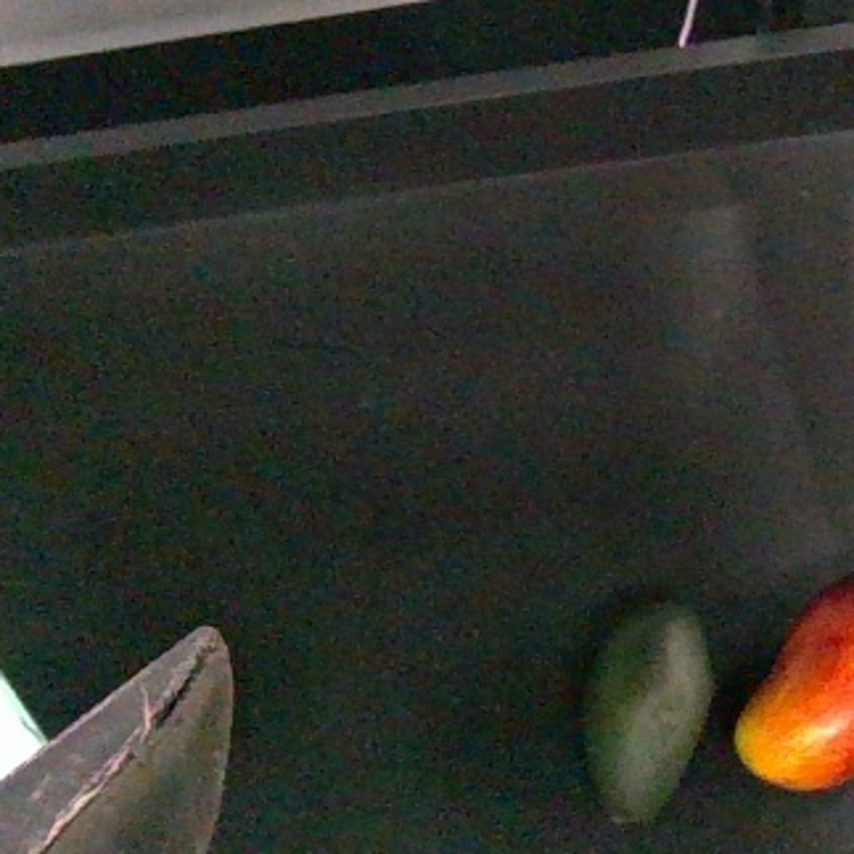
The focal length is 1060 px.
[request] Depth reading at the dark green oval fruit at x=649, y=707?
[reply] 436 millimeters
[request] in the cam frame, jaws up or down toward the dark green oval fruit at x=649, y=707
[reply] down
